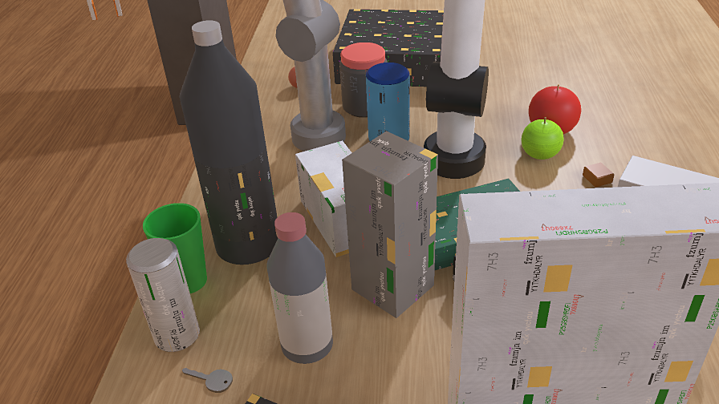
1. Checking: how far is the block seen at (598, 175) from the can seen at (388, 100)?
around 32.1 centimeters
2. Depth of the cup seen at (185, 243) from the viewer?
around 80.9 centimeters
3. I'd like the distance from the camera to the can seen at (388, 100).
around 103.5 centimeters
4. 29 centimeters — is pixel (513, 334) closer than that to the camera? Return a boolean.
false
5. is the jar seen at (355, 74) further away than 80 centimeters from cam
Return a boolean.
true
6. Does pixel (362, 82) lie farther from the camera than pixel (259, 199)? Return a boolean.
true
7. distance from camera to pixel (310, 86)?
around 103.8 centimeters
